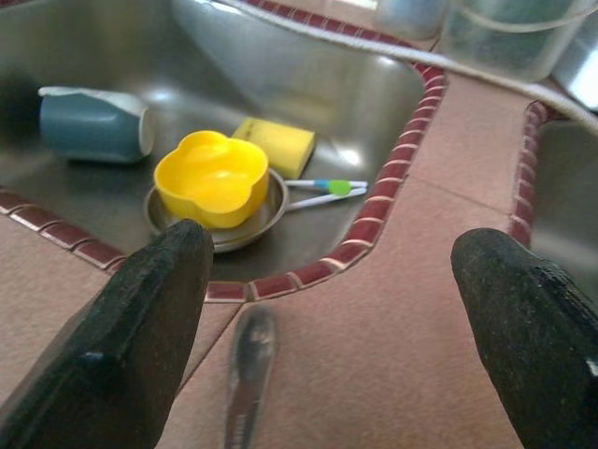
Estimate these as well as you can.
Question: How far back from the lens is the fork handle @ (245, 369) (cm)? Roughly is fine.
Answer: 14cm or so.

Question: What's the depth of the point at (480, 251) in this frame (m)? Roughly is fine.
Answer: Close to 0.09m.

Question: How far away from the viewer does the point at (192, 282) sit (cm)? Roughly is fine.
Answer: About 9cm.

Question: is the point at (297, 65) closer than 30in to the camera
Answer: yes

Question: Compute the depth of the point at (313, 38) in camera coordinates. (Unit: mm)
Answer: Roughly 388mm.

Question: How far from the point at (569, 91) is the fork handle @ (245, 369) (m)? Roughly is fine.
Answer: They're about 0.36m apart.

